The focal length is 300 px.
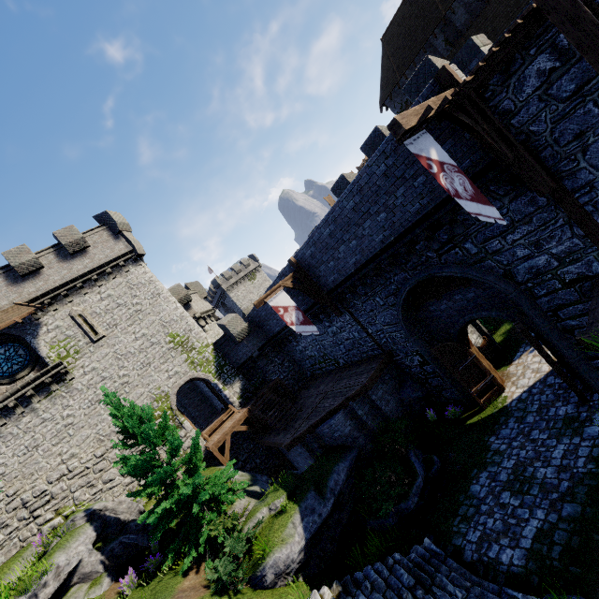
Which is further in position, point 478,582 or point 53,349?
point 53,349

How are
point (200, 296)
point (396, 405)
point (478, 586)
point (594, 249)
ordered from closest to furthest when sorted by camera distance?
point (478, 586) → point (594, 249) → point (396, 405) → point (200, 296)

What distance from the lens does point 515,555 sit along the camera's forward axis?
293 inches

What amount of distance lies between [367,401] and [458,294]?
6.65 metres

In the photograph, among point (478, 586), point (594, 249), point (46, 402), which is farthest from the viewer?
point (46, 402)

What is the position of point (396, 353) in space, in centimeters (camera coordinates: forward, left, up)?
(1545, -500, -278)

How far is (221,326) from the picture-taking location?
22453 millimetres

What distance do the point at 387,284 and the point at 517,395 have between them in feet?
23.1

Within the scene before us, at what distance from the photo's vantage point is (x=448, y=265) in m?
10.7

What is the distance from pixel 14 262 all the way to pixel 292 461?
2161 centimetres

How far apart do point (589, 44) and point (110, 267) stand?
82.0 ft

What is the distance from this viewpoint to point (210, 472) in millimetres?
17328

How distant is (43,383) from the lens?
1802 centimetres

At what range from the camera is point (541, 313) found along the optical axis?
376 inches

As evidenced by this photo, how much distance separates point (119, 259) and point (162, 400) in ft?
35.1

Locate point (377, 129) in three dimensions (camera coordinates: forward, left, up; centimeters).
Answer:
(1348, -352, 765)

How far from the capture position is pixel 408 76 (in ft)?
104

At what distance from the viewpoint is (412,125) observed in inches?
227

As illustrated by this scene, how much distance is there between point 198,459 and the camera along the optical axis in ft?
45.5

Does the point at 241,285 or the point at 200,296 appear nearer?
the point at 200,296

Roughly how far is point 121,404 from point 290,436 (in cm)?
817

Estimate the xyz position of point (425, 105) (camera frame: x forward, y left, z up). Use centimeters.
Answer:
(632, -265, 410)
